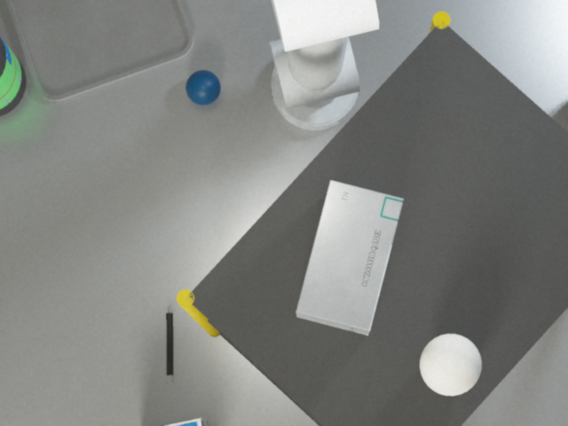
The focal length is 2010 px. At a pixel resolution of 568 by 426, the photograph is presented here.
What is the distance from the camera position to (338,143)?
1902 millimetres

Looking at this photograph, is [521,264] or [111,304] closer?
[521,264]

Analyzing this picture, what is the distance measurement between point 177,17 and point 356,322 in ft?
2.49

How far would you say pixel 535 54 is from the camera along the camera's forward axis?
8.023 ft

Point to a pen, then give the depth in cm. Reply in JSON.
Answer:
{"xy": [169, 345], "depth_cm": 240.4}

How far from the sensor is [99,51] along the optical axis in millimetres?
2453

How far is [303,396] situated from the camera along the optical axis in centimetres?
187.5

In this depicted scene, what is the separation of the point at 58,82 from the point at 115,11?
0.11 meters

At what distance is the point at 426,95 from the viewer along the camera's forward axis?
6.253 ft

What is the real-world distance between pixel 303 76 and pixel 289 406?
0.44 metres

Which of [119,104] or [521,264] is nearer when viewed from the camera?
[521,264]

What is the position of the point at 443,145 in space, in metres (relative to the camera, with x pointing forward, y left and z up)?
(1.900, -0.151, 0.063)

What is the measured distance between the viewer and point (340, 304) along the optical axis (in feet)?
5.93

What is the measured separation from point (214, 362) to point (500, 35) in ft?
1.74

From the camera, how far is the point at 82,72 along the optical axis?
245.0 centimetres

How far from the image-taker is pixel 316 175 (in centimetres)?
189.9

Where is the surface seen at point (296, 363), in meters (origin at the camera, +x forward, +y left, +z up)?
(1.879, -0.012, -0.141)

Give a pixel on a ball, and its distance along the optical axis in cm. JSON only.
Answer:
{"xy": [450, 365], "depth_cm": 182.0}
